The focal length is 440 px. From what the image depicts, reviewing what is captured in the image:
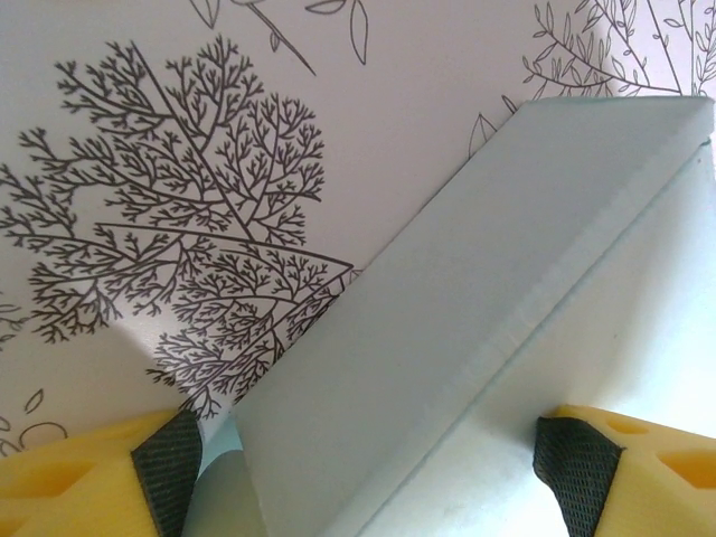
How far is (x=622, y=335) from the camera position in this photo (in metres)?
0.088

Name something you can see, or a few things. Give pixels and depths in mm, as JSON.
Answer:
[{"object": "box", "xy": [470, 281], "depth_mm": 80}]

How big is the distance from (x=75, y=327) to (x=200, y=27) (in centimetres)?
5.5

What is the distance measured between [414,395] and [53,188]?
2.61 inches

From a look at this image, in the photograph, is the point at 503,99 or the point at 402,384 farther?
the point at 503,99

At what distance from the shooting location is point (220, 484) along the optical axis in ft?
0.302

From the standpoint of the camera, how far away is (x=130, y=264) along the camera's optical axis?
0.252 feet

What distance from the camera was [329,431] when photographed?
7.7 cm

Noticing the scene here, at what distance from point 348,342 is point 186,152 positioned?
46mm

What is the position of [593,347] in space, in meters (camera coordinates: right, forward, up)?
(0.046, 0.086, -0.015)

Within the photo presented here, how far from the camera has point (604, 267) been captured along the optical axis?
78 millimetres

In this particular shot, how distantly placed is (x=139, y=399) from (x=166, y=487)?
0.058ft

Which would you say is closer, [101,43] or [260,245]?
[101,43]

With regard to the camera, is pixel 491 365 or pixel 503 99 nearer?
pixel 491 365

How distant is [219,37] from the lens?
70mm

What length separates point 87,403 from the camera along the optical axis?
0.269 ft

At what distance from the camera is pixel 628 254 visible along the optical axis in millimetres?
79

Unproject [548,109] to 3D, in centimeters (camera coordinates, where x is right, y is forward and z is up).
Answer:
(4.2, 9.7, 3.6)
